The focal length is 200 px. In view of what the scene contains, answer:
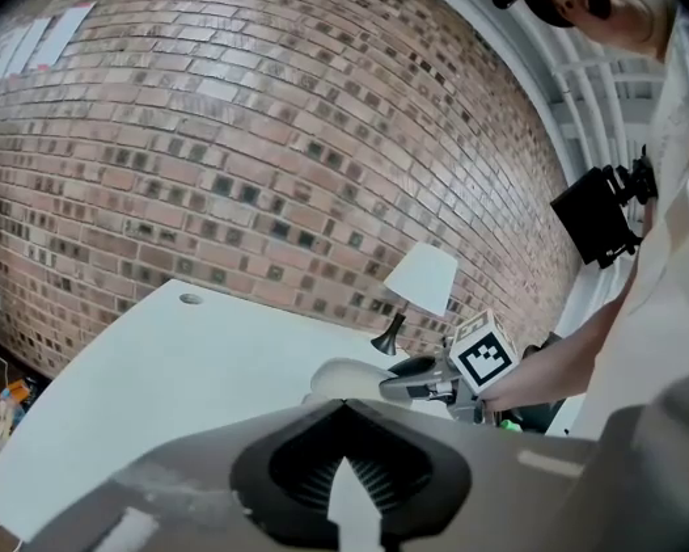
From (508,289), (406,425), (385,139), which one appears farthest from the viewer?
(508,289)

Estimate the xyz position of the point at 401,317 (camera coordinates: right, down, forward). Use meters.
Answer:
(0.189, 0.137, 0.631)

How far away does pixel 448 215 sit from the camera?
2.336 ft

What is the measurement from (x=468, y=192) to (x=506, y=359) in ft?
2.494

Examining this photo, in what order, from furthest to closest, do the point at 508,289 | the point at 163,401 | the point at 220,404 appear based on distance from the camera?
the point at 508,289 > the point at 220,404 > the point at 163,401

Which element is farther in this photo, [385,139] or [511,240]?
[511,240]

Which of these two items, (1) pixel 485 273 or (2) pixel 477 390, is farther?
(1) pixel 485 273

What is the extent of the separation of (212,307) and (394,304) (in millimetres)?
605

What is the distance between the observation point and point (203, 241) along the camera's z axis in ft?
1.521

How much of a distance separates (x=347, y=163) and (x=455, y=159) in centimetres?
44.3

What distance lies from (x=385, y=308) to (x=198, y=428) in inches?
25.91

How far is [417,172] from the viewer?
62.1 cm

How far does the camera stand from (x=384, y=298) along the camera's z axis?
71.2 centimetres

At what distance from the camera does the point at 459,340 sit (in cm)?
22.0

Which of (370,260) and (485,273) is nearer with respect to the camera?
(370,260)

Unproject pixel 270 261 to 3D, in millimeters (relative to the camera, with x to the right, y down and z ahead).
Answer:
(-211, -43, 543)

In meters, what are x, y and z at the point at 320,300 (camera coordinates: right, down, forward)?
(-0.078, 0.080, 0.629)

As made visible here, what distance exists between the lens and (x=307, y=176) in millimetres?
516

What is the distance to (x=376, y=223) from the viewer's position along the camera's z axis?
0.622m

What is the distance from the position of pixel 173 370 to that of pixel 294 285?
1.311ft

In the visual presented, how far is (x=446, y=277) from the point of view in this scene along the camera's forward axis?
55.0 cm

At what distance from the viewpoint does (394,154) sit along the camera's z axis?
0.579 meters

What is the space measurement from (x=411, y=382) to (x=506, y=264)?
3.565 ft
